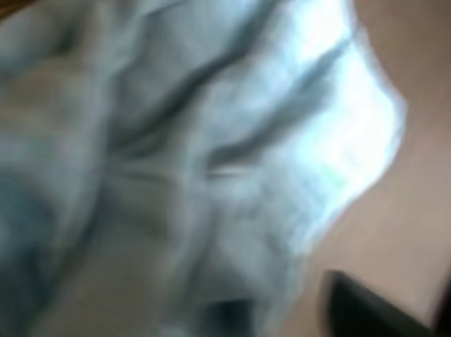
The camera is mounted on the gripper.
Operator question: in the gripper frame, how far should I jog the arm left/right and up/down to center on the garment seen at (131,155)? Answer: left 10 millimetres / up 22 millimetres
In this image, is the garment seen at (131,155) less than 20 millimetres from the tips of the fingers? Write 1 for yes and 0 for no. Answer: 0
